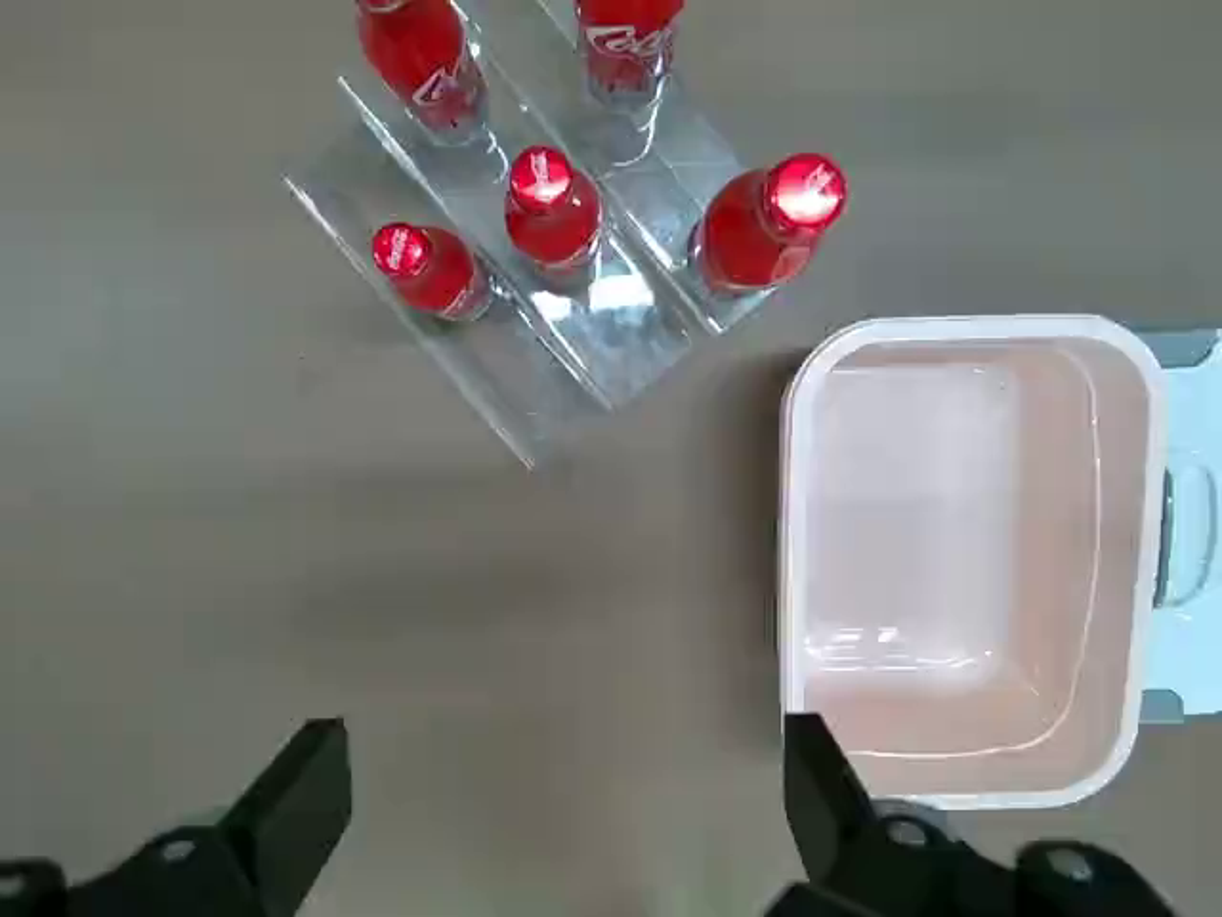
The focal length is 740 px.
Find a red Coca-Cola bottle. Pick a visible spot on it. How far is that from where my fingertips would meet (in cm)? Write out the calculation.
Where the fingertips would meet: at (573, 721), depth ≈ 15.6 cm
Red Coca-Cola bottle: at (413, 39), depth ≈ 35.4 cm
Forward = object depth - fingertip depth = 35.4 - 15.6 = 19.8 cm
Right of the fingertips ≈ -8.8 cm
Down from the fingertips ≈ -25.9 cm
Straight-line distance = sqrt(forward^2 + right^2 + down^2) = sqrt(19.8^2 + (-8.8)^2 + (-25.9)^2) = 33.8 cm
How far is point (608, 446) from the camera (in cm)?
60.7
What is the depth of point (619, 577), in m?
0.623
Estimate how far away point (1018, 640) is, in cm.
61.2
